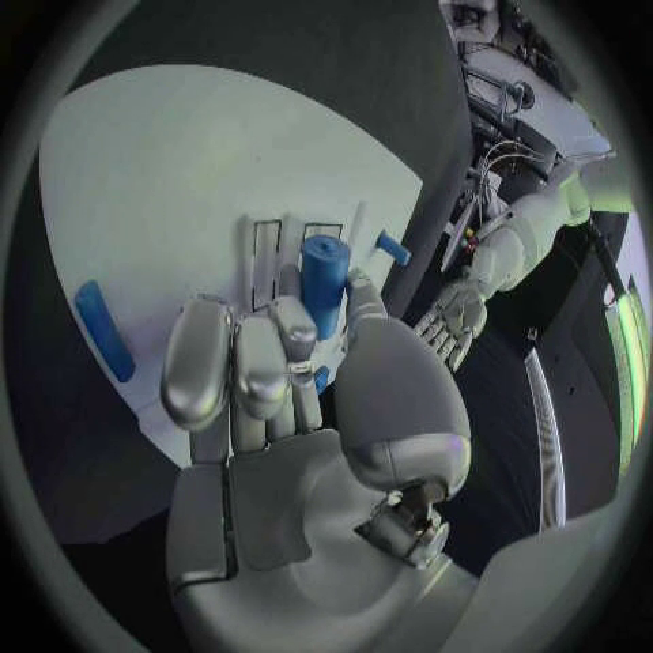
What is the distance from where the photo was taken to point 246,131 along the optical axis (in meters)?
0.075

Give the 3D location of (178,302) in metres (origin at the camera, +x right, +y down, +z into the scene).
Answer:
(-0.091, -0.012, 0.096)

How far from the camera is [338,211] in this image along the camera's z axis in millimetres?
156

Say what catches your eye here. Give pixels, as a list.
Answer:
- upright blue cylinder (323, 279)

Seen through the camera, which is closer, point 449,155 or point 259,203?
point 259,203

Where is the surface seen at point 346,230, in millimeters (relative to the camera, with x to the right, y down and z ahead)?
(24, -76, 175)

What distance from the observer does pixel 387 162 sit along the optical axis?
0.537ft

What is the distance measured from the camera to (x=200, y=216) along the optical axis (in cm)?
8.3

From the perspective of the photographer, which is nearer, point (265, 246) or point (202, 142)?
point (202, 142)

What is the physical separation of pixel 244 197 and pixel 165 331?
0.282 ft

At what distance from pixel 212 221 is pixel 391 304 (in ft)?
1.440

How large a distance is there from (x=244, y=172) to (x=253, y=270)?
2.02 inches

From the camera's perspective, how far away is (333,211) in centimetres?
15.2

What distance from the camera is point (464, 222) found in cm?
115.6

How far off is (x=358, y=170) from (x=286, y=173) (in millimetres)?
77

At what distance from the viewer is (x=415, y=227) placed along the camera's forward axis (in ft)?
1.044

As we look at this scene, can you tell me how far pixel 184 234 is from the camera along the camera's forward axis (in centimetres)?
8.1

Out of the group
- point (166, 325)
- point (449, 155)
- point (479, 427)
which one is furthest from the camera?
point (479, 427)
